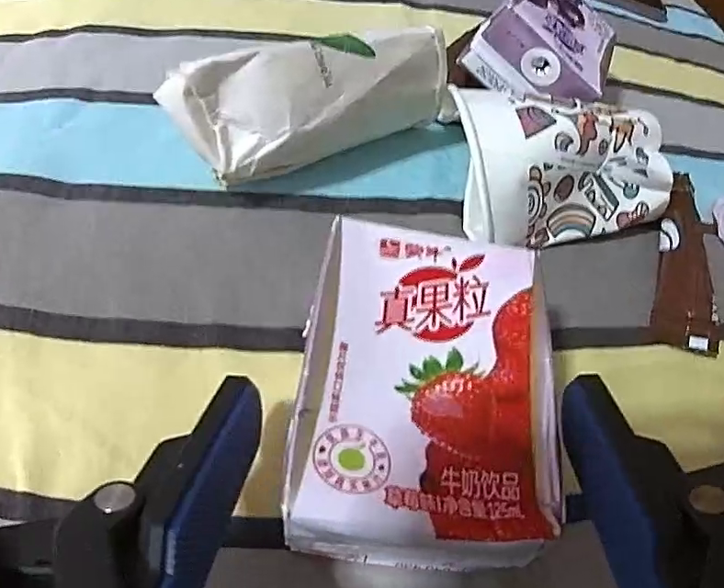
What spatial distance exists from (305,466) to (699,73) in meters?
0.34

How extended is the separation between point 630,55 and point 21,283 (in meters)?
0.32

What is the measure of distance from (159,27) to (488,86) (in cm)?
15.0

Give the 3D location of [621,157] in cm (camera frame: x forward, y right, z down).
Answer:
(16.9, 8.6, -4.4)

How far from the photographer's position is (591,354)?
155 millimetres

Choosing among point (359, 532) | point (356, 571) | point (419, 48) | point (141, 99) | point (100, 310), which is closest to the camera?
point (359, 532)

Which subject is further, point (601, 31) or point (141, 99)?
point (601, 31)

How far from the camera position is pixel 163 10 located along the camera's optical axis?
0.23 metres

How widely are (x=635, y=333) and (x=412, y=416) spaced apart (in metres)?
0.10

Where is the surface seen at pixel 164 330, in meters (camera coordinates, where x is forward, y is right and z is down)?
(0.142, -0.052, 0.010)

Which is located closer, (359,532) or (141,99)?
(359,532)

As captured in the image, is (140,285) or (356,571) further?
(140,285)

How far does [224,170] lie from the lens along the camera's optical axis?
0.520 ft

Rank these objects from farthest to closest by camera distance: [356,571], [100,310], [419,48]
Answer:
[419,48], [100,310], [356,571]

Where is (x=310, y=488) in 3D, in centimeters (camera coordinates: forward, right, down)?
(9.2, -0.9, 3.3)

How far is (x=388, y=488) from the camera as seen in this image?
0.09 metres

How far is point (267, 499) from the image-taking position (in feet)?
0.40

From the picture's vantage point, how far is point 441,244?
0.12m

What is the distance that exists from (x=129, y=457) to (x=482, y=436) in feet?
0.26

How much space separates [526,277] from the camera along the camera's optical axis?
0.398ft

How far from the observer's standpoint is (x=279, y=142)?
0.16 meters

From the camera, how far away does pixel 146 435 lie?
125 millimetres
